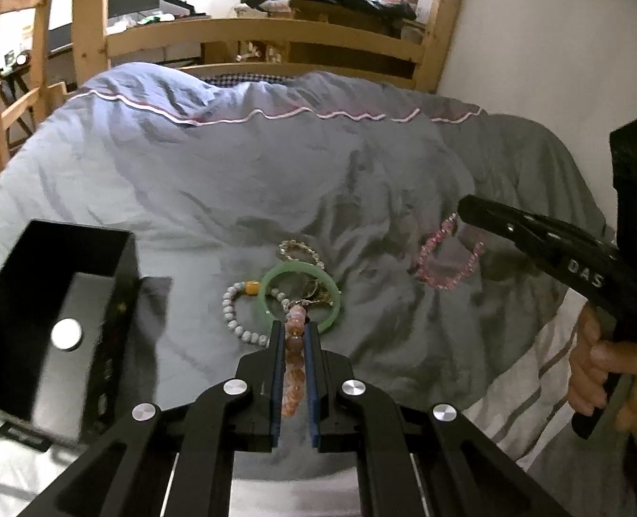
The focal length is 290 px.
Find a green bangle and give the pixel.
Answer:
(300, 296)

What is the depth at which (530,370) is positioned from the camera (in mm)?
246

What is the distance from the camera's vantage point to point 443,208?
37.3 centimetres

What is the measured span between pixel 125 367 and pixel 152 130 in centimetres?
36.1

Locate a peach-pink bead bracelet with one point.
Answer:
[294,374]

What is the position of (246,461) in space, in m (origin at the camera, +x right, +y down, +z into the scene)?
(-0.046, 0.139, 0.161)

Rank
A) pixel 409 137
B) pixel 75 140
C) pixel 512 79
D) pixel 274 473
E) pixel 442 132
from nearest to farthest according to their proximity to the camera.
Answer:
1. pixel 274 473
2. pixel 75 140
3. pixel 409 137
4. pixel 442 132
5. pixel 512 79

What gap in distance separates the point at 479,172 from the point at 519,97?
1.667 ft

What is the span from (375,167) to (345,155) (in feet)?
0.166

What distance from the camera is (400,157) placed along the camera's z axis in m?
0.450

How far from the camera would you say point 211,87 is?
523 mm

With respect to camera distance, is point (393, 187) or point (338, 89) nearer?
point (393, 187)

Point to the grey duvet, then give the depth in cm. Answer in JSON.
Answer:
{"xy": [250, 184], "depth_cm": 34.7}

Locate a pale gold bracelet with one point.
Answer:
(298, 251)

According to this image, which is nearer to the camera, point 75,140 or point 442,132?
point 75,140

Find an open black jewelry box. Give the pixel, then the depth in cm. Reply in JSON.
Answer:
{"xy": [47, 326], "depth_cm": 17.4}

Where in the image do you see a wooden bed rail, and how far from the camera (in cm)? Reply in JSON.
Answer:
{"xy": [261, 34], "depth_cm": 62.2}

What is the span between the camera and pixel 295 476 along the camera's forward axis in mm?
159

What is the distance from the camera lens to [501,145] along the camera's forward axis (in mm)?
548

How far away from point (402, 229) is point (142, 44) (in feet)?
2.568

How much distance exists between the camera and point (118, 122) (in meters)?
0.333

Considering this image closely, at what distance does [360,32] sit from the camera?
70.4cm

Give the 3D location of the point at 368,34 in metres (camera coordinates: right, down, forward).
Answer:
(0.174, -0.709, 0.715)
